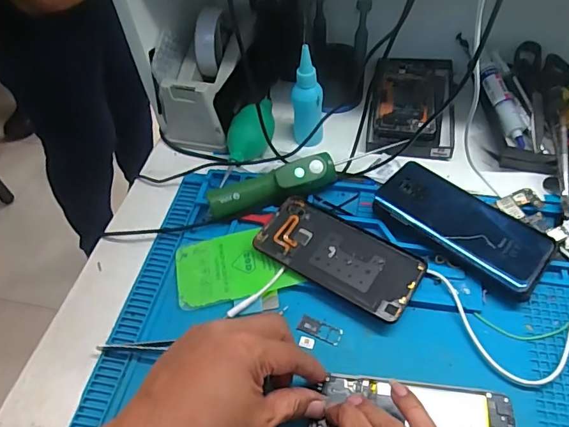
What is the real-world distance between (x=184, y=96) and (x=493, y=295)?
1.242 feet

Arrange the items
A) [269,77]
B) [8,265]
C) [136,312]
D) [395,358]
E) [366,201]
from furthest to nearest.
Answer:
[8,265], [269,77], [366,201], [136,312], [395,358]

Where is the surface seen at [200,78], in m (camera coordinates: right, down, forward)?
(-0.104, -0.169, 0.568)

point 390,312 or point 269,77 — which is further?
point 269,77

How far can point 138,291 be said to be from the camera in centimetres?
43.6

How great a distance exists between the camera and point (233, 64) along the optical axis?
0.548 m

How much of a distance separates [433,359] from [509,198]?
19.3 centimetres

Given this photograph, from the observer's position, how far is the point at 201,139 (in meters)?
0.555

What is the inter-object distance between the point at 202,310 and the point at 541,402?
296mm

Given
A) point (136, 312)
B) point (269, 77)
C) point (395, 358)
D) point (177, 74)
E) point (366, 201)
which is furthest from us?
point (269, 77)

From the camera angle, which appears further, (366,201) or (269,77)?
(269,77)

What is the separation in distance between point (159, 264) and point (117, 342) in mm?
82

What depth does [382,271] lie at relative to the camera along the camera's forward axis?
1.363 ft

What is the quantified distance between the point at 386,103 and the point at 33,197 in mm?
1355

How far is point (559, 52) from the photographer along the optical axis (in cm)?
56.2

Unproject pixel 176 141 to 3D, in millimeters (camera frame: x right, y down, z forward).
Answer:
(-134, -89, 566)

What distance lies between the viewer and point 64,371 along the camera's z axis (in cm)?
39.9

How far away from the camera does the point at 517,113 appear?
1.635ft

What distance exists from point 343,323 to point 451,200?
169 mm

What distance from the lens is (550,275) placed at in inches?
16.23

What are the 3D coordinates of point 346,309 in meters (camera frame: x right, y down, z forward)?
(0.057, 0.088, 0.405)

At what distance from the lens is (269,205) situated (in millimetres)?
485

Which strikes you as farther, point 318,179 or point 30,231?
point 30,231
